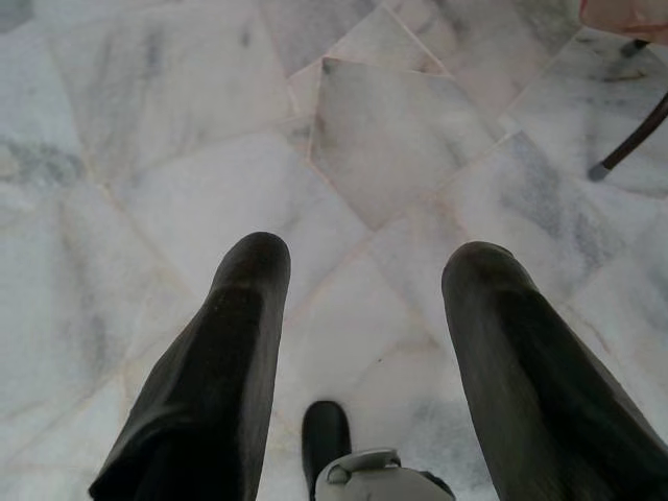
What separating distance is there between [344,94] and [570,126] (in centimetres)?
42.5

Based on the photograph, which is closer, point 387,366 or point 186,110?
point 387,366

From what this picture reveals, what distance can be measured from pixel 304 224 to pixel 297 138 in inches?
6.33

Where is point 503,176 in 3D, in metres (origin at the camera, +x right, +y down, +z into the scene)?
(0.292, -0.134, 0.748)

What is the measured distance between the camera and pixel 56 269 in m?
0.676

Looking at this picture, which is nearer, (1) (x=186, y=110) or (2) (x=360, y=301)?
(2) (x=360, y=301)

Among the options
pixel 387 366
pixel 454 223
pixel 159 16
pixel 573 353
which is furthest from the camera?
pixel 159 16

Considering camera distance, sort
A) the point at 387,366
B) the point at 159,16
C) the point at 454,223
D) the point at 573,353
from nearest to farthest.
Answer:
the point at 573,353, the point at 387,366, the point at 454,223, the point at 159,16

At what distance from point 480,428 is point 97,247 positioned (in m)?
0.735

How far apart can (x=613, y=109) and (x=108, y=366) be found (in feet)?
3.278

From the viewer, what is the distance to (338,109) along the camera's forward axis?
767 mm

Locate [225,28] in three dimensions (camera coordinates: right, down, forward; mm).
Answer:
(-213, -429, 807)

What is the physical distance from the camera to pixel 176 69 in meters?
0.780

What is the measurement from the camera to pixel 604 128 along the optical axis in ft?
2.605

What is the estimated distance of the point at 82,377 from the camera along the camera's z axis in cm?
63.9

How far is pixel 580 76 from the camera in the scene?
0.831 m

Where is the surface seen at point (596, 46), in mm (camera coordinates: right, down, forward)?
(524, -419, 855)

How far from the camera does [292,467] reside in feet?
2.023

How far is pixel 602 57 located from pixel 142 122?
0.897 meters

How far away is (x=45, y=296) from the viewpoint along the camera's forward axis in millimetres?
665

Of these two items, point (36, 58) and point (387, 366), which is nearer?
point (387, 366)

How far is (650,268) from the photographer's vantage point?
0.714 m

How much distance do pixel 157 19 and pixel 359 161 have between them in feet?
1.600
